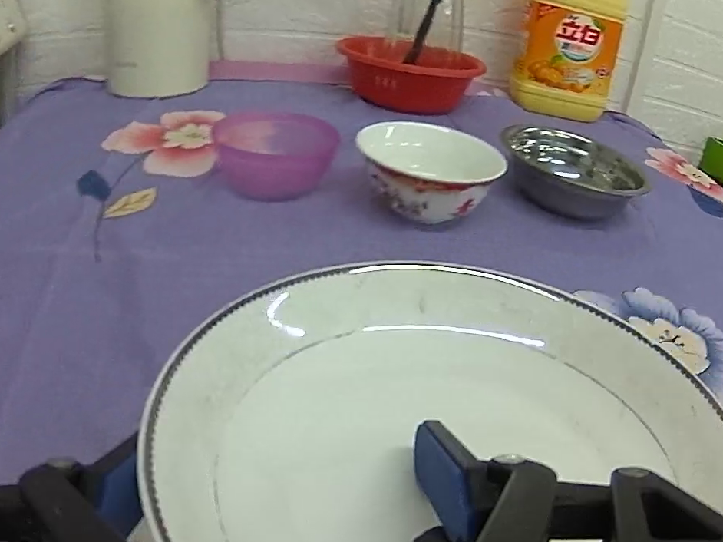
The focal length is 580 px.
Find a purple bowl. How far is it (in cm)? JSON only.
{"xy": [271, 157], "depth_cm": 39.7}
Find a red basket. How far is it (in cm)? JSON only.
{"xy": [390, 84], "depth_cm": 62.3}
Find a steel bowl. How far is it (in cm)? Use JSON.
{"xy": [556, 185], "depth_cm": 43.1}
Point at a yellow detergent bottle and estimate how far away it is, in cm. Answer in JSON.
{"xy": [573, 15], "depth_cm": 64.3}
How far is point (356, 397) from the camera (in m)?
0.18
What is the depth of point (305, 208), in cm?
42.6
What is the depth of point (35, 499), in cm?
8.1
